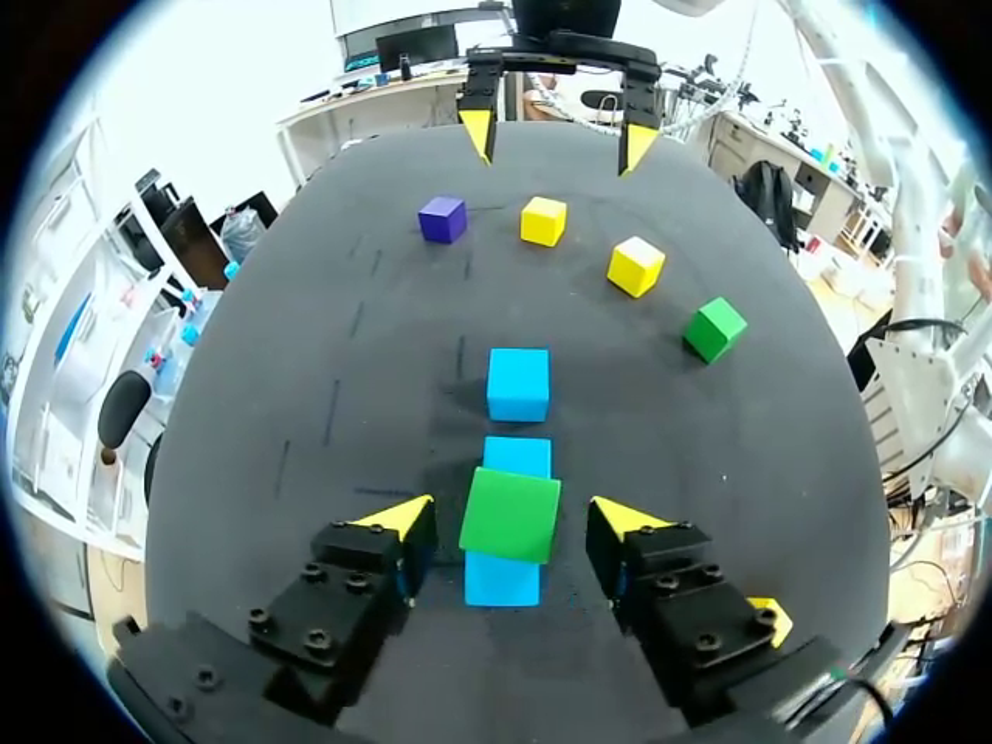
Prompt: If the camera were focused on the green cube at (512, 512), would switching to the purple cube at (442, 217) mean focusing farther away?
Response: Yes

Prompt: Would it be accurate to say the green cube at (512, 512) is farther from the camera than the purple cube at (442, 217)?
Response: No

